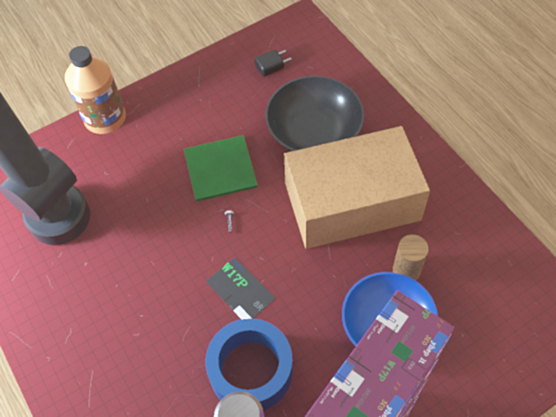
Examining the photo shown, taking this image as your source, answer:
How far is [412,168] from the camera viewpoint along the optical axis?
0.96 meters

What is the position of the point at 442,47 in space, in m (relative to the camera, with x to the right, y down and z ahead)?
(0.464, -0.454, 1.981)

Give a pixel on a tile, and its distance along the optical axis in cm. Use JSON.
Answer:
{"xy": [220, 168], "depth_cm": 106.1}

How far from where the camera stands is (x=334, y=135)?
3.574 ft

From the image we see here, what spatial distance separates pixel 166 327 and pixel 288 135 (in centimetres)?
35.2

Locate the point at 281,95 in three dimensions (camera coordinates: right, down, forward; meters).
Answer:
(0.005, -0.177, 1.096)

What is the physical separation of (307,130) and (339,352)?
0.36 meters

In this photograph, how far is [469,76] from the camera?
1926 millimetres

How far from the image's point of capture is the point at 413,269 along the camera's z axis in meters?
0.93

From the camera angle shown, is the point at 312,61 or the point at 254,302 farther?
the point at 312,61

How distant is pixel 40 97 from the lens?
1938mm

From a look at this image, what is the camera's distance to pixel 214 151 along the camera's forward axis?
1.08 m

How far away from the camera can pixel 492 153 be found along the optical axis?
1.80 m

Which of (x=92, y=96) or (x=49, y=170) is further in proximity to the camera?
(x=92, y=96)

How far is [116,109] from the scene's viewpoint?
108.6cm

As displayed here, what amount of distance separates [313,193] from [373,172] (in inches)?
3.48

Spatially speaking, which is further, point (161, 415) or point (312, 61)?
point (312, 61)

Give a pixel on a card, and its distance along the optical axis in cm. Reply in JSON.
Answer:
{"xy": [240, 289], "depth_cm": 96.9}

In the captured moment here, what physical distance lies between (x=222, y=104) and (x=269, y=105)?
0.09 m
